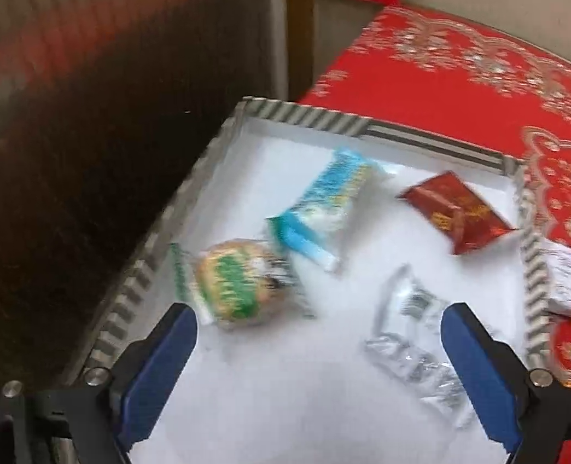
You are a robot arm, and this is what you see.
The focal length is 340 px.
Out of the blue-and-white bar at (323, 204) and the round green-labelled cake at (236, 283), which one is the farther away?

the blue-and-white bar

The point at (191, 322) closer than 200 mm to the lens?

yep

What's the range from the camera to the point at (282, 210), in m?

about 0.227 m

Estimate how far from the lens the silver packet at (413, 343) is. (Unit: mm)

about 155 mm

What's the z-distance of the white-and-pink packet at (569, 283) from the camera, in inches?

about 6.5 in

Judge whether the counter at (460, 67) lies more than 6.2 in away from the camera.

yep

